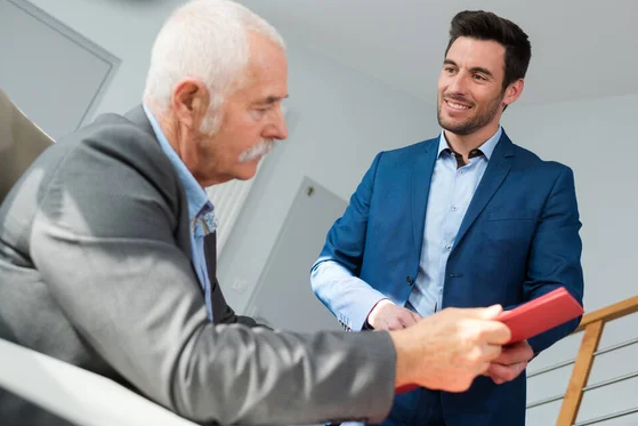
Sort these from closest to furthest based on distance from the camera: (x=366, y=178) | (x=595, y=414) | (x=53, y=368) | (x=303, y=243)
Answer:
(x=53, y=368)
(x=366, y=178)
(x=595, y=414)
(x=303, y=243)

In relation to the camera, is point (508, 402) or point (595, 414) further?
point (595, 414)

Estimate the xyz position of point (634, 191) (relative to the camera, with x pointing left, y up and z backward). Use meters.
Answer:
(-2.05, 0.14, -5.35)

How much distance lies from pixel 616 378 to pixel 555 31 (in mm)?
2240

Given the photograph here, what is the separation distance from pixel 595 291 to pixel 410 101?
96.2 inches

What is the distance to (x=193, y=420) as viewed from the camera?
98 centimetres

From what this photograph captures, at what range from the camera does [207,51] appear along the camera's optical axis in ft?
4.32

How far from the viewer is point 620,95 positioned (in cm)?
567

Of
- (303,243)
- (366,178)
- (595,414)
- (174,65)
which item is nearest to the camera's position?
(174,65)

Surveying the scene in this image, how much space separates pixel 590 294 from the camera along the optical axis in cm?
537

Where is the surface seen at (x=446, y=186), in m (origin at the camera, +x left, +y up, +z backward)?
(-0.35, 0.07, -2.23)

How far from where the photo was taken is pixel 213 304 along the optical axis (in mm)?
1617

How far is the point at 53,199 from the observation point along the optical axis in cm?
105

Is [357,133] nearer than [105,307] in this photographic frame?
No

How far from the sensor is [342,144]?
661cm

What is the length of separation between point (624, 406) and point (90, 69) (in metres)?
4.08

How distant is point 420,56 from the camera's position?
20.2 feet

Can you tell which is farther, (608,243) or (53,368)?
(608,243)

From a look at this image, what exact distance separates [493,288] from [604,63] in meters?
3.81

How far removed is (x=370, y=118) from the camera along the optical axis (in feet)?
22.2

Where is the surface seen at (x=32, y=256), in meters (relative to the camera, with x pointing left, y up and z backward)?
(0.36, -0.06, -1.05)

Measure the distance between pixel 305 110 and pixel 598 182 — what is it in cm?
224

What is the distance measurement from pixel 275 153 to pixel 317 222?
2.06ft
